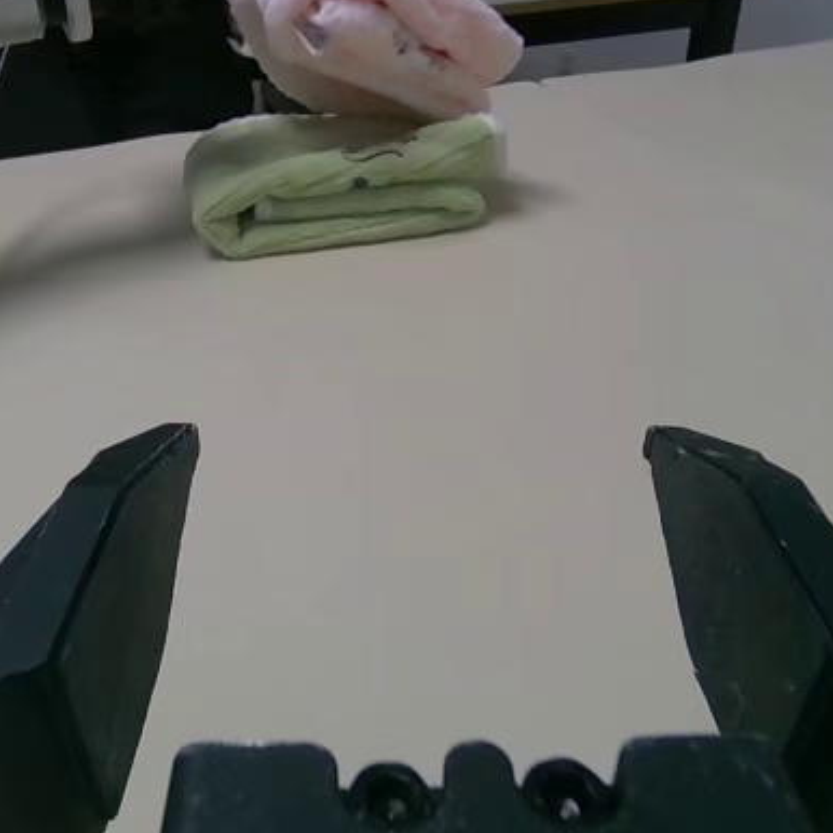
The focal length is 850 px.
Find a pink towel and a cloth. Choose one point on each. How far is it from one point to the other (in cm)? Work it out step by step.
Pink towel: at (352, 22), depth ≈ 43.6 cm
Cloth: at (281, 184), depth ≈ 47.5 cm
Offset in the image plane ≈ 8.4 cm
Depth offset = 47.5 − 43.6 = 3.9 cm
Straight-line distance = √(offset in the image plane² + depth offset²) = √(8.4² + 3.9²) = 9.3 cm
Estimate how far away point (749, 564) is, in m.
0.094
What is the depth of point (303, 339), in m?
0.386
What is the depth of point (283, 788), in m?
0.061
